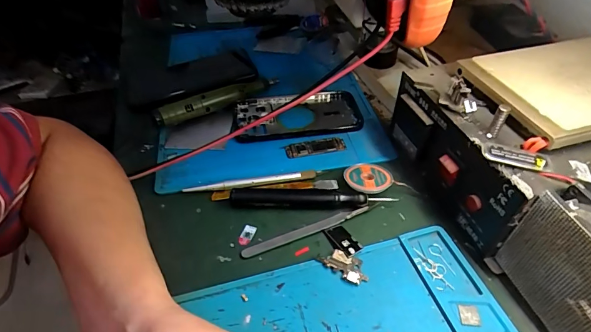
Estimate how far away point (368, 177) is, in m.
0.342
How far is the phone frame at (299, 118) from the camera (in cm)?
42.7
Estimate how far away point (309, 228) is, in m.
0.312
